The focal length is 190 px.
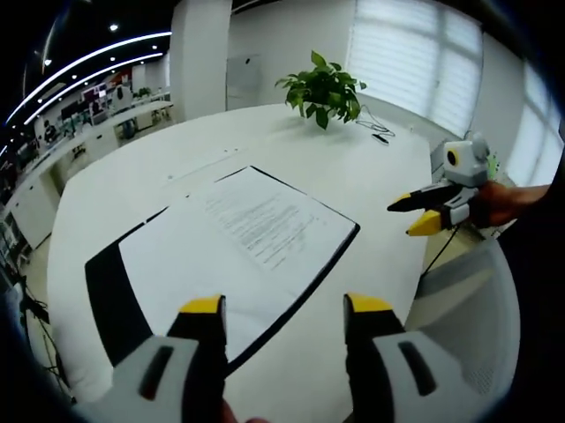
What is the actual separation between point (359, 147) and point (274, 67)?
2.64 metres

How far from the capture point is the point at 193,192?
0.38 meters

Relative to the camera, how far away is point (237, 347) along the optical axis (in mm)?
172

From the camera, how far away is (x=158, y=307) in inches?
7.54

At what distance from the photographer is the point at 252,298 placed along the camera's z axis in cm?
22.3

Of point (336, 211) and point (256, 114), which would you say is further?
point (256, 114)

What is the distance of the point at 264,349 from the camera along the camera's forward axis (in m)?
0.18

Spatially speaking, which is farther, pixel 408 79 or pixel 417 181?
pixel 408 79

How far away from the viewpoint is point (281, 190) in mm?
400

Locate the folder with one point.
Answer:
[105, 286]

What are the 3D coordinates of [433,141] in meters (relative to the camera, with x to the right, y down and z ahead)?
(1.820, -0.861, 1.608)

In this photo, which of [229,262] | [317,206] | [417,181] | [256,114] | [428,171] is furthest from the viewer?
[256,114]

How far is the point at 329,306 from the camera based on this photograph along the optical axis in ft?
0.75

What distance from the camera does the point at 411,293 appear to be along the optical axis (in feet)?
0.79

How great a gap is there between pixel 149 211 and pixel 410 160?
97.7cm

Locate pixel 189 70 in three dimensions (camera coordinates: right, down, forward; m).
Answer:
(-1.318, -1.958, 1.748)

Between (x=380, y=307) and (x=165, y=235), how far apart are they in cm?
33.6

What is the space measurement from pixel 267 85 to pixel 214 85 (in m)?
0.87
